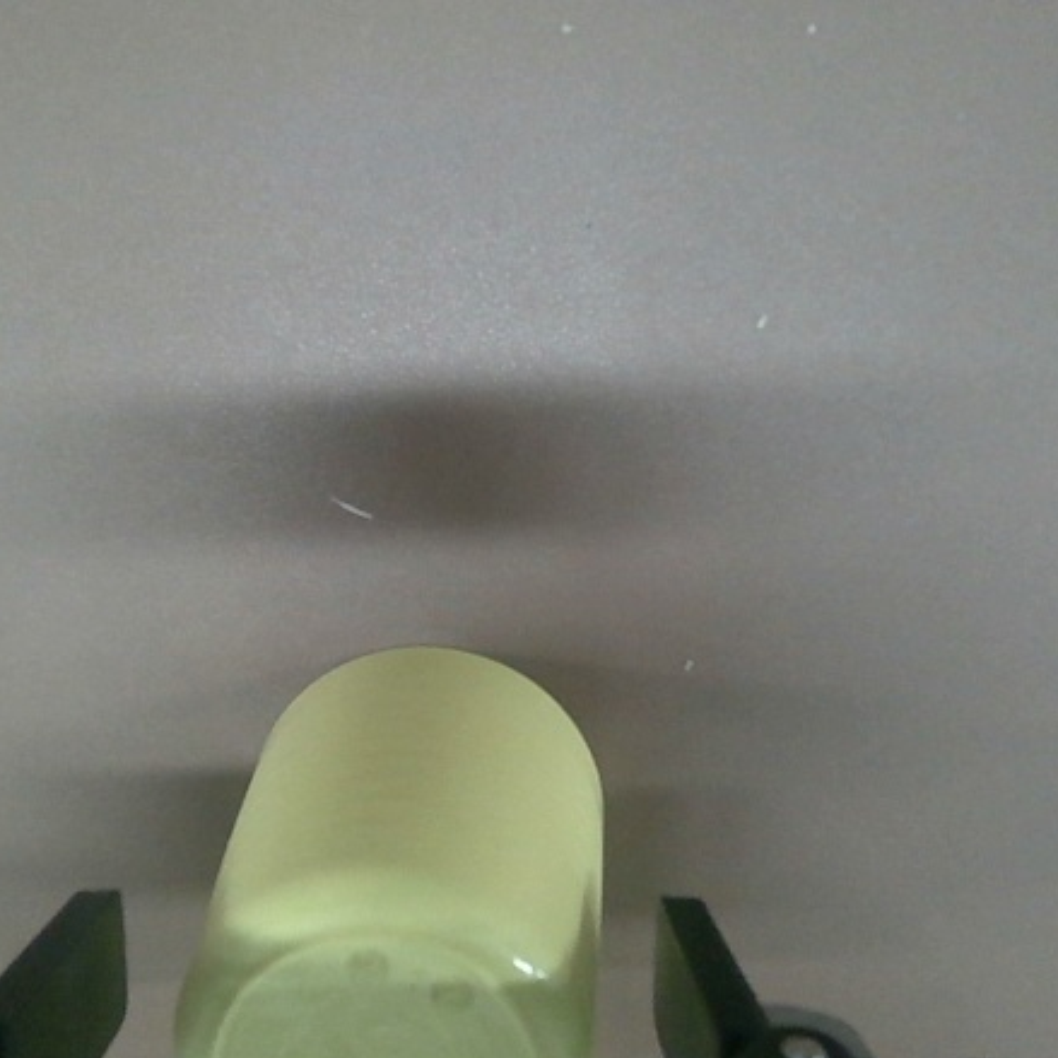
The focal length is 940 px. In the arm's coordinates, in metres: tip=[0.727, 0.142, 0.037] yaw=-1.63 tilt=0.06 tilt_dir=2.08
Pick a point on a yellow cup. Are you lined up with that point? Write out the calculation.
Yellow cup: at (398, 931)
Spot straight below the gripper: (399, 921)
Error right in the picture ≈ 0.006 m
Error up in the picture ≈ 0.024 m
Picture right, in the arm's axes = (cos(yaw), sin(yaw)) = (cos(-1.63), sin(-1.63)) = (-0.059, -0.998)
Picture up, in the arm's axes = (-sin(yaw), cos(yaw)) = (0.998, -0.059)
Move = error right * picture right + error up * picture up = 0.006 * (-0.059, -0.998) + 0.024 * (0.998, -0.059) = (0.024, -0.007) m
New position = tip + move = (0.727, 0.142) + (0.024, -0.007) = (0.751, 0.135) m
Length of the move = sqrt(0.024^2 + (-0.007)^2) = 0.025 m
Lined up (within 0.02 m)? 0.025 >= 0.02, so no
